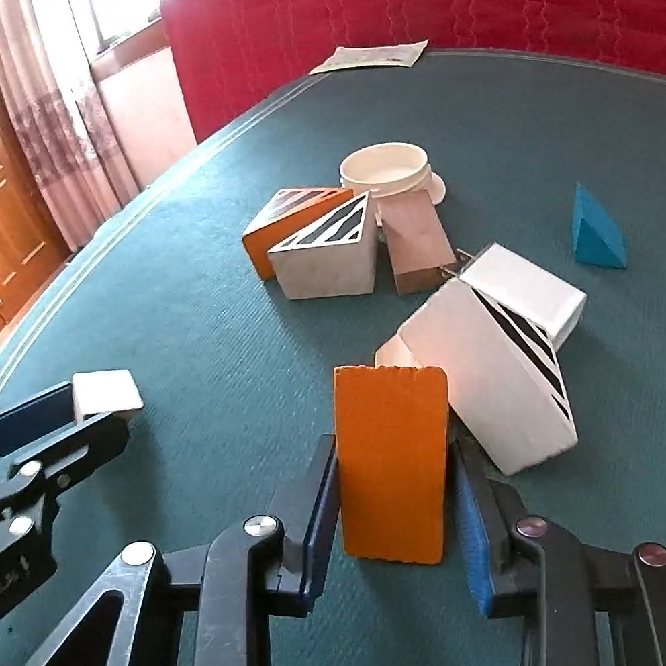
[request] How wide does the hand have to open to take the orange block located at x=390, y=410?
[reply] About 2.8cm.
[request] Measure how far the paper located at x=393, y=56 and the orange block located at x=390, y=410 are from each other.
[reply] About 52.1cm.
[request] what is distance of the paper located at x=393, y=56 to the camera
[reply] About 44.9cm.
